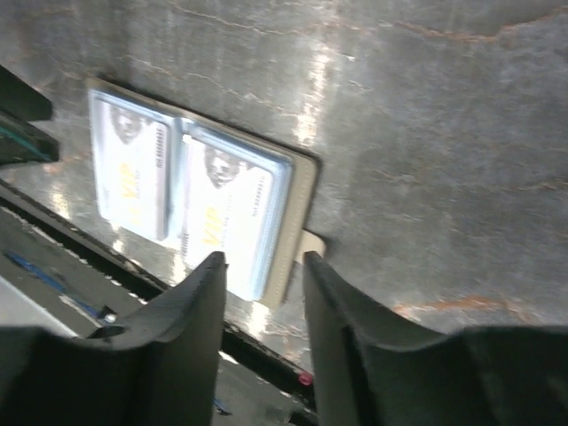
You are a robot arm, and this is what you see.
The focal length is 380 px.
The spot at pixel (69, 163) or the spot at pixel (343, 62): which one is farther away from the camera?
The spot at pixel (69, 163)
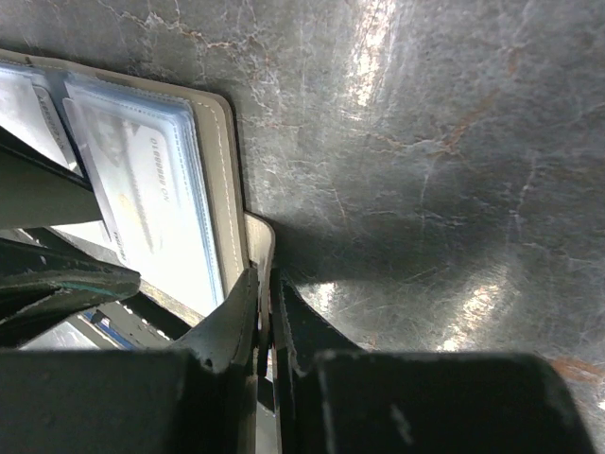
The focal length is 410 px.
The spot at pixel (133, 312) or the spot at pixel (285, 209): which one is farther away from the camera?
The spot at pixel (133, 312)
